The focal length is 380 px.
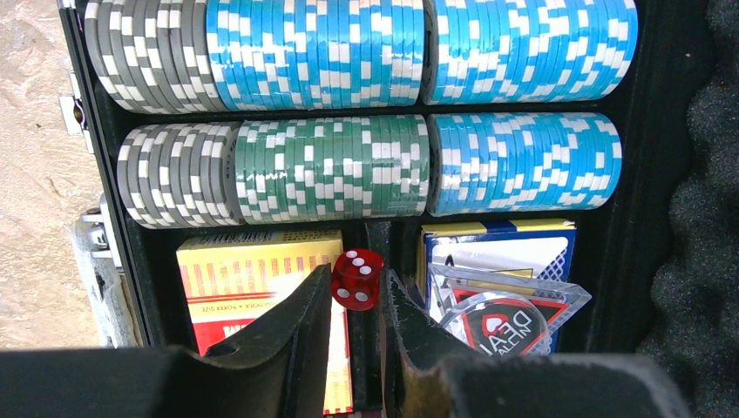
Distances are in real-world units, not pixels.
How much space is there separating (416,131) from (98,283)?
0.160 m

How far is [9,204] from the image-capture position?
170 mm

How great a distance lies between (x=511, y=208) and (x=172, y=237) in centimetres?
13.5

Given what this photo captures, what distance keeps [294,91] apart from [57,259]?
15.3cm

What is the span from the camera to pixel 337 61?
0.118 metres

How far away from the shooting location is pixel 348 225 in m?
0.158

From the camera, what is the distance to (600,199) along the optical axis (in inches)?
5.63

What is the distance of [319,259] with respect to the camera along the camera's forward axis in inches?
6.01

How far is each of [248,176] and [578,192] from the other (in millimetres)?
120

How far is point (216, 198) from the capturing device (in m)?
0.129

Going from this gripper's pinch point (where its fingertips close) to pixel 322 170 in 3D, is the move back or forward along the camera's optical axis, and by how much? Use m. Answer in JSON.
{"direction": "back", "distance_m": 0.020}

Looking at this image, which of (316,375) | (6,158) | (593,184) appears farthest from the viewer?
(6,158)

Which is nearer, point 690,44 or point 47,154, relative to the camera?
point 690,44

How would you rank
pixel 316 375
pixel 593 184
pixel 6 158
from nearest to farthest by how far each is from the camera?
pixel 316 375 → pixel 593 184 → pixel 6 158

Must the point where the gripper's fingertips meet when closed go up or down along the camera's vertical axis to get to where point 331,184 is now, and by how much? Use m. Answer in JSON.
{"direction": "up", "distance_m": 0.034}

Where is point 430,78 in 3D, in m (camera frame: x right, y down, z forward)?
(0.019, -0.047, 0.131)

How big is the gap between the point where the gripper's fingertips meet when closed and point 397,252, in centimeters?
2.7

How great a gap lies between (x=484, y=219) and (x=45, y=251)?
0.679 feet

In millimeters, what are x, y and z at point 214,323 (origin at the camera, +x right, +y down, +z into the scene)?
(-68, 47, 158)

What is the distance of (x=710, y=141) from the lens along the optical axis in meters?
0.131

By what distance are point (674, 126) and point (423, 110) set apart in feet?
0.306

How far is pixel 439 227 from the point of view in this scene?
0.516ft

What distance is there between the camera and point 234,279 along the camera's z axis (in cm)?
15.2

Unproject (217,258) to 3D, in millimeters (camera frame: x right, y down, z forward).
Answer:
(-63, 18, 148)

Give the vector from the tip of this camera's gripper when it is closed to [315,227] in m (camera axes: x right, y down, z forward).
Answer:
(-0.017, -0.018, 0.010)

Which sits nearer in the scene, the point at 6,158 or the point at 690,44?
the point at 690,44
